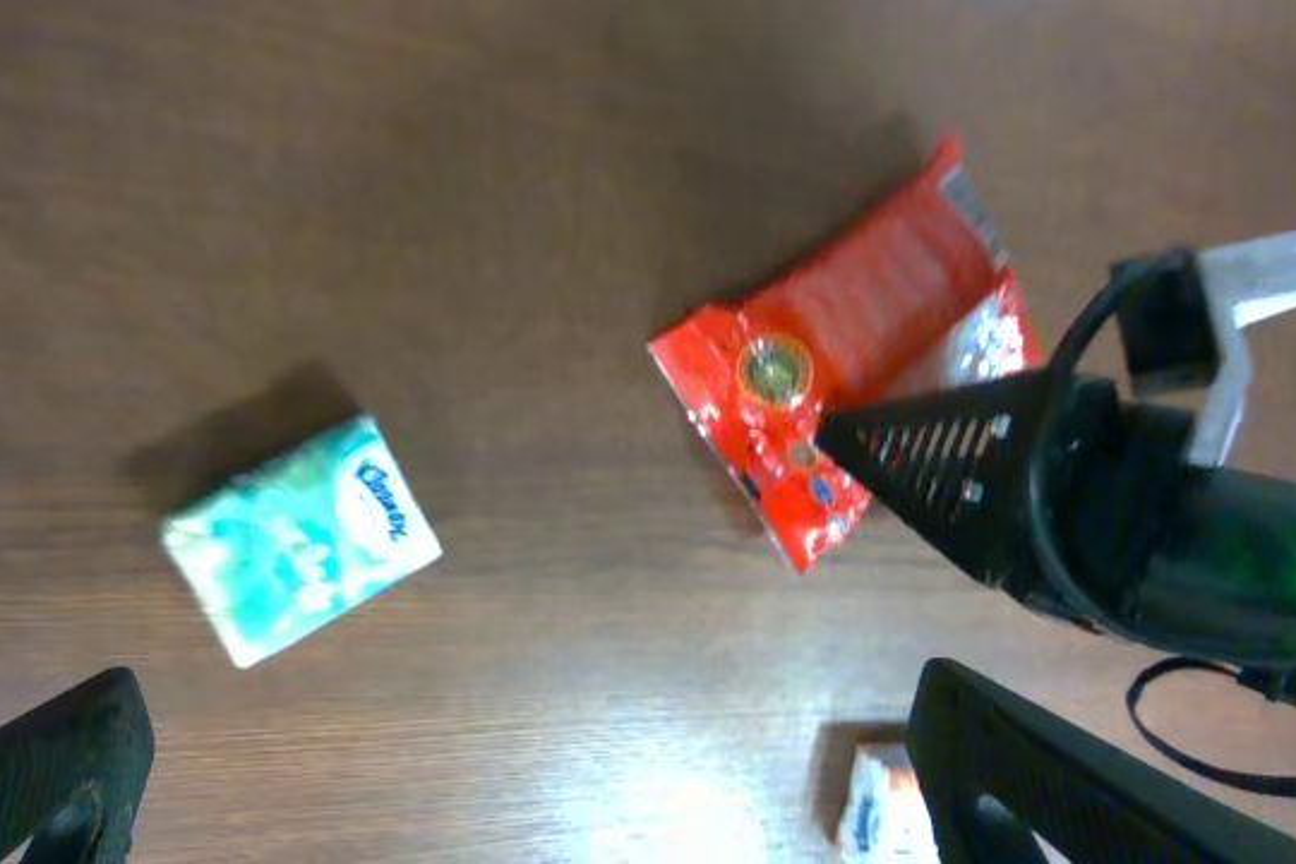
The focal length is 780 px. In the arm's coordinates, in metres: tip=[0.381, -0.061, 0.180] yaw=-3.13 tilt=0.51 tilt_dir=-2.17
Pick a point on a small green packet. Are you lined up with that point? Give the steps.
Small green packet: pixel (310, 531)
Going straight down, the gripper lands at: (376, 514)
Gap right in the image ~ -0.021 m
Gap up in the image ~ -0.005 m
Image right, in the arm's axes = (cos(yaw), sin(yaw)) = (cos(-3.13), sin(-3.13)) = (-1.000, -0.012)
Image up, in the arm's axes = (-sin(yaw), cos(yaw)) = (0.012, -1.000)
Move = gap right * image right + gap up * image up = -0.021 * (-1.000, -0.012) + (-0.005) * (0.012, -1.000) = (0.021, 0.005) m
New position = tip + move = (0.381, -0.061) + (0.021, 0.005) = (0.402, -0.056) m
Length of the move = sqrt(0.021**2 + 0.005**2) = 0.022 m
Lined up (within 0.02 m)? 0.022 >= 0.02, so no
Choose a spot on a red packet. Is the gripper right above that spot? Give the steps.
Red packet: pixel (894, 320)
Going straight down, the gripper lands at: (376, 514)
Gap right in the image ~ 0.198 m
Gap up in the image ~ 0.069 m
Image right, in the arm's axes = (cos(yaw), sin(yaw)) = (cos(-3.13), sin(-3.13)) = (-1.000, -0.012)
Image up, in the arm's axes = (-sin(yaw), cos(yaw)) = (0.012, -1.000)
Move = gap right * image right + gap up * image up = 0.198 * (-1.000, -0.012) + 0.069 * (0.012, -1.000) = (-0.197, -0.071) m
New position = tip + move = (0.381, -0.061) + (-0.197, -0.071) = (0.184, -0.132) m
Length of the move = sqrt((-0.197)**2 + (-0.071)**2) = 0.209 m
Lined up (within 0.02 m)? 0.209 >= 0.02, so no
